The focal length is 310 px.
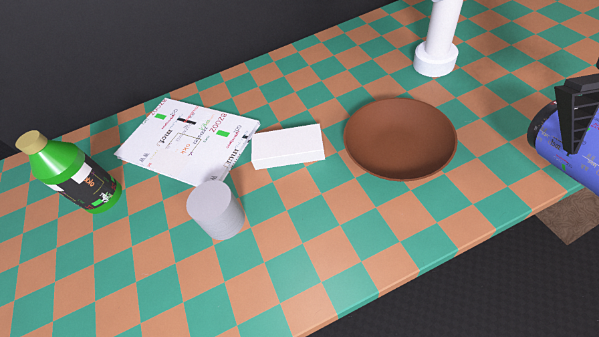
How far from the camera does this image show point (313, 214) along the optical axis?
0.438 meters

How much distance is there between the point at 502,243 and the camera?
1.142 metres

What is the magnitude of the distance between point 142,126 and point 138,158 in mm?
78

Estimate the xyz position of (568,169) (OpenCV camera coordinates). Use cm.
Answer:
(27.5, 0.1, 31.9)

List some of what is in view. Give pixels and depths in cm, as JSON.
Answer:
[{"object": "book", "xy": [188, 142], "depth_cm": 54.2}, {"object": "cylinder", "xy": [216, 210], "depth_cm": 39.4}, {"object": "box", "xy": [287, 146], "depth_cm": 48.4}, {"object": "bowl", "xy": [400, 139], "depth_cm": 48.6}]

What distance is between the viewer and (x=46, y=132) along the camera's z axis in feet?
2.617

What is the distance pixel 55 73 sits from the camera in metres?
0.711

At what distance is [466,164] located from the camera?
1.468ft

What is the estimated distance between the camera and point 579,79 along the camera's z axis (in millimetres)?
267

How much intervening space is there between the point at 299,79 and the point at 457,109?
287mm

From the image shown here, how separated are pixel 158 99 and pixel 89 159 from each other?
22.5 centimetres

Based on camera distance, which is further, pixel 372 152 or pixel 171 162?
pixel 171 162

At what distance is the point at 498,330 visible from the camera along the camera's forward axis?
39.10 inches

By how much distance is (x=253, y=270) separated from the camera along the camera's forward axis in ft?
1.331

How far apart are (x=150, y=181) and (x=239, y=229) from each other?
0.633 feet

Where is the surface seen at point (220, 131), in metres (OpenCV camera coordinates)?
(-0.138, -0.065, 0.546)

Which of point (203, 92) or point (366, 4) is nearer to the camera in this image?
point (203, 92)

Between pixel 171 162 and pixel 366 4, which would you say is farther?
pixel 366 4
